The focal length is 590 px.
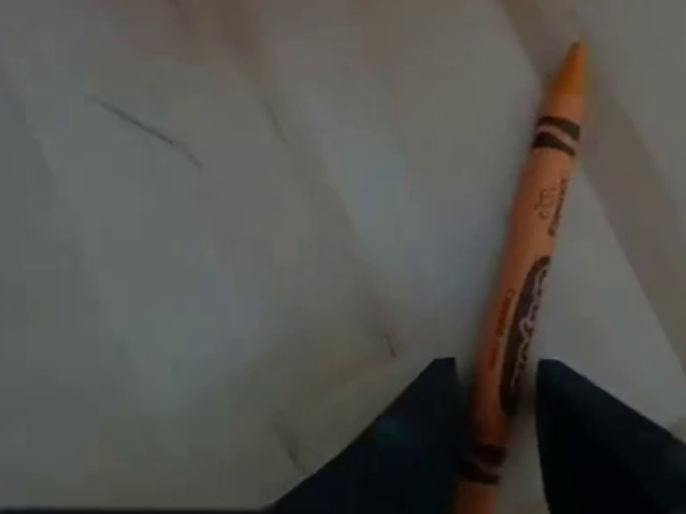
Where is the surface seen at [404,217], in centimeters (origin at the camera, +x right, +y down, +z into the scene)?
(1.1, -0.7, 10.5)

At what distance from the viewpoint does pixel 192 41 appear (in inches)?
4.40

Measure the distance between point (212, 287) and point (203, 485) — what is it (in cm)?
3.3

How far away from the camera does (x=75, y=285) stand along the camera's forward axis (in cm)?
10.8

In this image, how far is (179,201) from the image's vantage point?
0.355 ft

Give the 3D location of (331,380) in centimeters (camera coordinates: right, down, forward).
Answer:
(-0.2, 2.1, 10.2)

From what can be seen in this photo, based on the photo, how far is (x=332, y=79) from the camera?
109 millimetres

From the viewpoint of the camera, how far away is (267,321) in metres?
0.104

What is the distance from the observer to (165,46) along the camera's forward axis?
0.368ft

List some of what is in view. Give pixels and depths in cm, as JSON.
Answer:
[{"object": "orange crayon", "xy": [530, 250], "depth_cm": 10.0}]

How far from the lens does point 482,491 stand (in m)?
0.096

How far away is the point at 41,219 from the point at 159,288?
0.023 meters

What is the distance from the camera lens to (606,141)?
0.104m

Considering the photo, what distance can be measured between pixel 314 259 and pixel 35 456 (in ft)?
0.182

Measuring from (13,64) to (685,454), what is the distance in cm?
12.2
